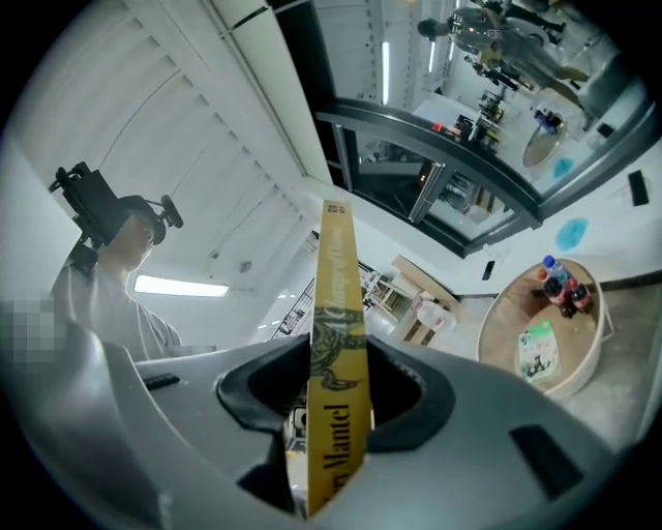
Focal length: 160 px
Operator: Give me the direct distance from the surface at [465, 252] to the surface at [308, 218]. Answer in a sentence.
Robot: My estimate is 263 cm.
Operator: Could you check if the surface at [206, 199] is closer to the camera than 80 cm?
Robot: No
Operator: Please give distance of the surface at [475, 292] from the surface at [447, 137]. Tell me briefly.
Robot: Roughly 140 cm.
